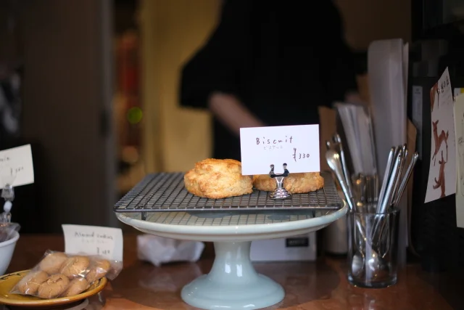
> What's the spatial distance between the plastic bag of cookies at 66,275 and the crumpled paper at 167,250 in centimeters? Answer in JSON.
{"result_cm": 19.2}
> How far back from the lens is the crumpled paper at 167,250 in centimeters? Answer in JSON.
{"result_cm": 118.0}
> How far apart, point to point, are the golden brown scone at 291,182 and the paper document in holder at 389,110 in centimeters? Answer in JSON.
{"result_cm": 19.7}
> depth of the plastic bag of cookies at 66,275
(in centimeters) Answer in JSON.
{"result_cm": 101.9}
> From the camera, how far is the paper document in holder at 389,110 in centimeters? Answer in JSON.
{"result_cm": 116.1}
> How far into the scene is the golden brown scone at 291,182, counting from the camera in centimeters? Answer in JSON.
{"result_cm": 104.7}
